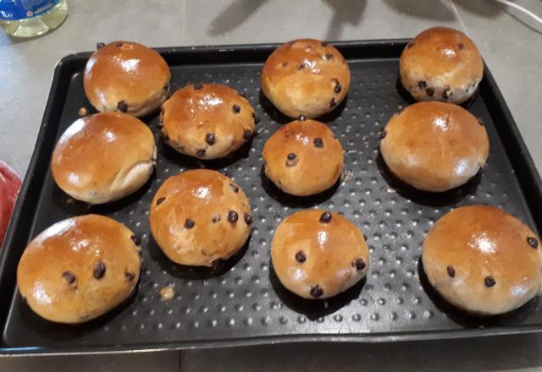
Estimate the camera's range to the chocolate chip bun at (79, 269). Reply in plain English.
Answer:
The chocolate chip bun at (79, 269) sits 507mm from the camera.
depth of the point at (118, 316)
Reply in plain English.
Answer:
Relative to the camera, the point at (118, 316) sits at a depth of 527mm.
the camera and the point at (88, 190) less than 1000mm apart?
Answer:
yep
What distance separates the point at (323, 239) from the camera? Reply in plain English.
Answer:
From the viewpoint of this photo, the point at (323, 239) is 518mm away.
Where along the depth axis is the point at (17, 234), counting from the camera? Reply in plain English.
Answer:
In camera coordinates, the point at (17, 234) has a depth of 555mm.
